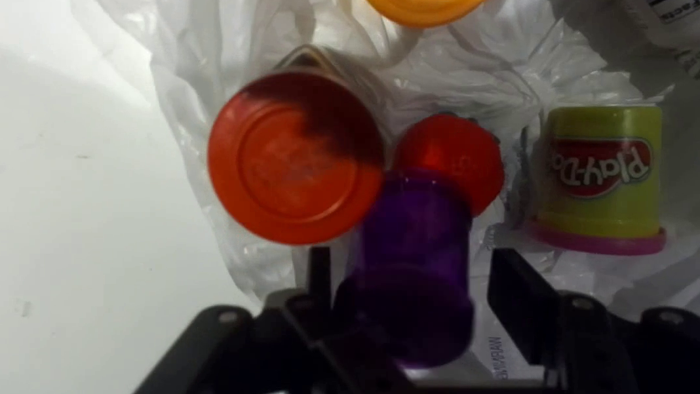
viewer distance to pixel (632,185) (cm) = 18.5
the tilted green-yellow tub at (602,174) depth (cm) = 18.8
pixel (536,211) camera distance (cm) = 21.8
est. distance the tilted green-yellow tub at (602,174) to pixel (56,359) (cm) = 29.2
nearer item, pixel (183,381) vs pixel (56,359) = pixel (183,381)
